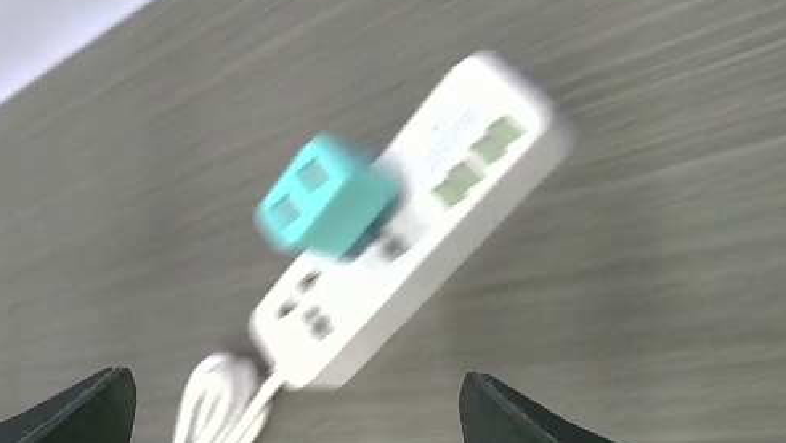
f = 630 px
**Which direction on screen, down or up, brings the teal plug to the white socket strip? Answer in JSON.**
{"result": "down"}

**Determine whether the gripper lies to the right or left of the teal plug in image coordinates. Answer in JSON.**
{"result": "left"}

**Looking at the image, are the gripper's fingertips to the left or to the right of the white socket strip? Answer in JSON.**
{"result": "left"}

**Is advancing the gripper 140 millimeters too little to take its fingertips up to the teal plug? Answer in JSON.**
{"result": false}

